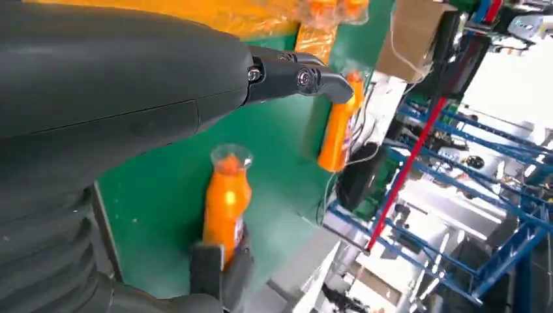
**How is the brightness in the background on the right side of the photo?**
Parts of it are very bright and look washed out.

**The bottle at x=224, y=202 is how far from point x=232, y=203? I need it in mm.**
roughly 12 mm

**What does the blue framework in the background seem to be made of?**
It seems to be made of painted metal.

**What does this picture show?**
A black robotic hand and gripper reach over a green work surface holding orange bottles, with a cluttered workshop-like space and blue metal framework in the background.

